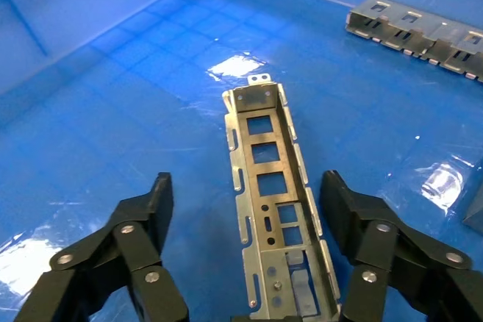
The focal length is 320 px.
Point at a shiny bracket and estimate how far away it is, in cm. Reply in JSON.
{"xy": [292, 290], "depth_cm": 13.7}
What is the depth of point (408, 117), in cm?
19.4
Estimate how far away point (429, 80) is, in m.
0.21
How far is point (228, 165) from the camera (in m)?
0.19
